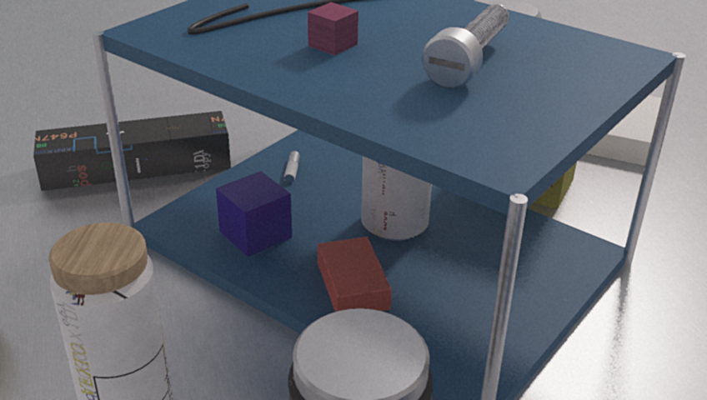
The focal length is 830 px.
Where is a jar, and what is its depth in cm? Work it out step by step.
Location: (109, 313)
Edges: (59, 322), (159, 307)
Size in the image = √((159 - 59)² + (322 - 307)²) = 101 px
Actual size ≈ 6.0 cm
Distance from the camera = focal length · actual size / size in the image = 830 · 6.0 / 101 = 49.3 cm
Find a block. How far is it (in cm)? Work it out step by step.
Location: (353, 275)
Edges: (327, 286), (380, 267)
Size in the image = √((380 - 327)² + (286 - 267)²) = 56 px
Actual size ≈ 4.6 cm
Distance from the camera = focal length · actual size / size in the image = 830 · 4.6 / 56 = 68.2 cm
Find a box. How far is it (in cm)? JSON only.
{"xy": [141, 148], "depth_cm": 80.9}
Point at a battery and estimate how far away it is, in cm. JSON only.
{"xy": [292, 167], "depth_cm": 80.6}
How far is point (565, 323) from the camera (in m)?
0.641
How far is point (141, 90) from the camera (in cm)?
99.1
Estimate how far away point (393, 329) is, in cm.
45.2
